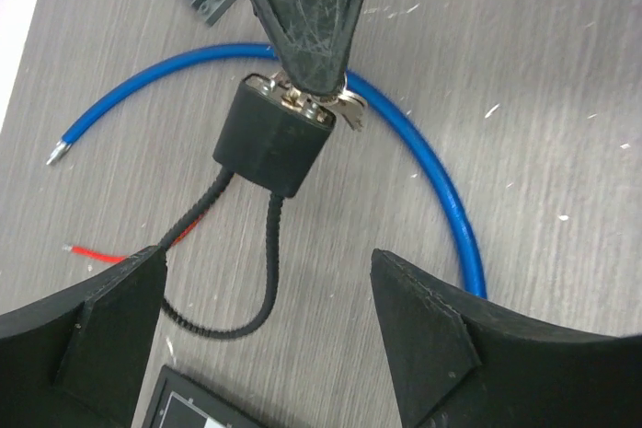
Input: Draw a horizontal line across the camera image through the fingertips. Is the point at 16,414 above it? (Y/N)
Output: N.
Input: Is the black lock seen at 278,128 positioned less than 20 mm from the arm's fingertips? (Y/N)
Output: N.
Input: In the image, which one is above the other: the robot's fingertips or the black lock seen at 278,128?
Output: The black lock seen at 278,128.
